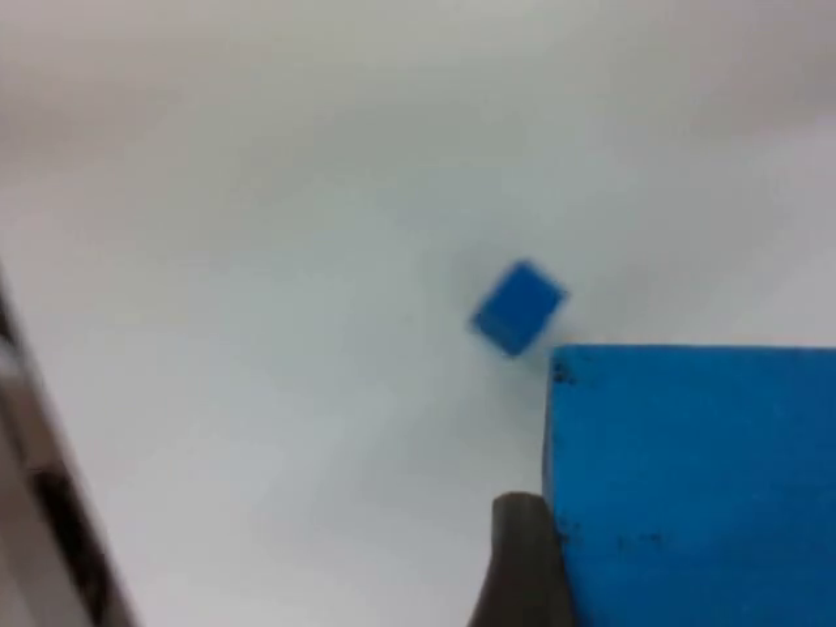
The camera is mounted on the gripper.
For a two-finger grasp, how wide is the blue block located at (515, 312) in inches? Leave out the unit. 1.4
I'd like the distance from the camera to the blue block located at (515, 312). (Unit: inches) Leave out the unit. 13.4
